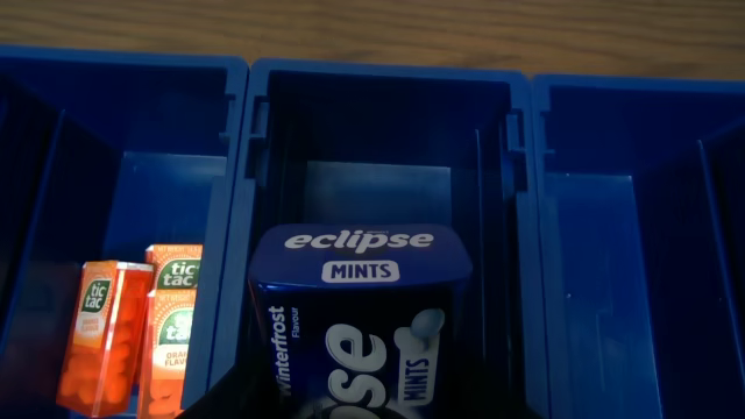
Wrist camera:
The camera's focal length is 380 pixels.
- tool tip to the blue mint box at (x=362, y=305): 4.0 cm
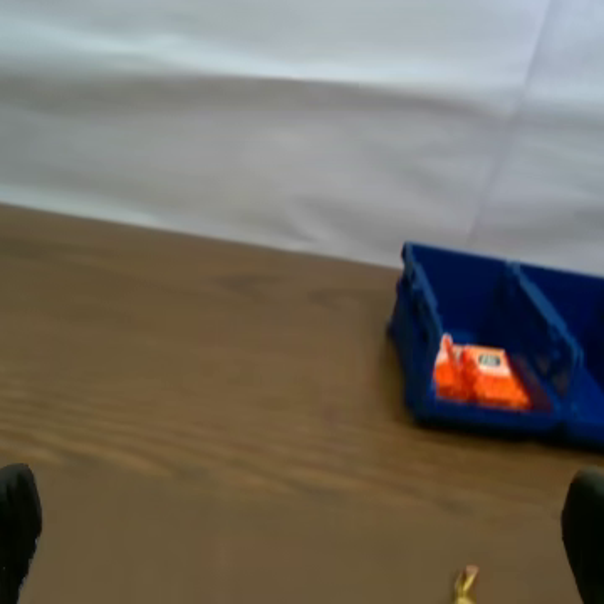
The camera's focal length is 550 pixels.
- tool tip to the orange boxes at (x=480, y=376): 34.0 cm
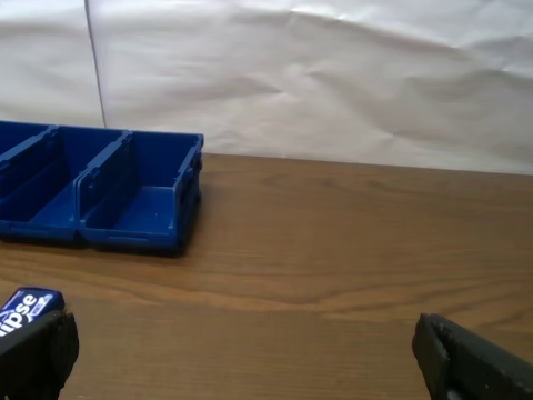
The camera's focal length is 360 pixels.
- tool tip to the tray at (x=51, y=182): 44.3 cm
